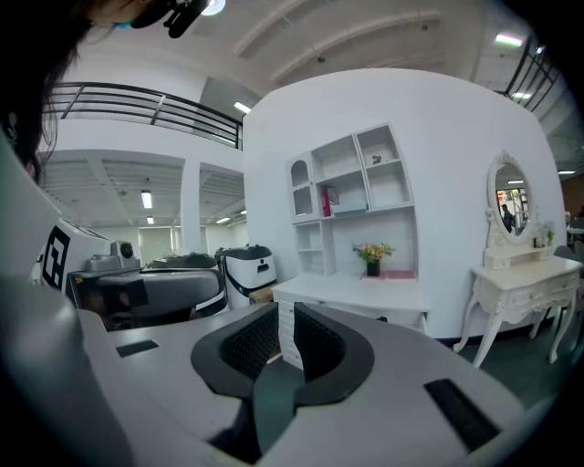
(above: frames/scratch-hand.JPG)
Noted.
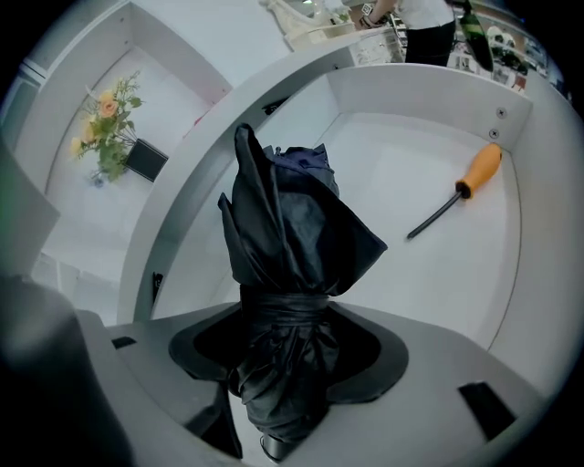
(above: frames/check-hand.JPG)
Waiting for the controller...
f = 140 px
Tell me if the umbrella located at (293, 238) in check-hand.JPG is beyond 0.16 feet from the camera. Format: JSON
{"estimate": true}

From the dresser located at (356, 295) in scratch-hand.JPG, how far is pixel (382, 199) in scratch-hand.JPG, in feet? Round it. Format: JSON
{"estimate_ft": 3}

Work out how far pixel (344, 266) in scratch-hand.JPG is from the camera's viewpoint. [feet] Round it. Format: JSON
{"estimate_ft": 4}

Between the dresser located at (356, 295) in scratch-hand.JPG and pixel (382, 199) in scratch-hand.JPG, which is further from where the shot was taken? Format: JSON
{"estimate": "pixel (382, 199) in scratch-hand.JPG"}

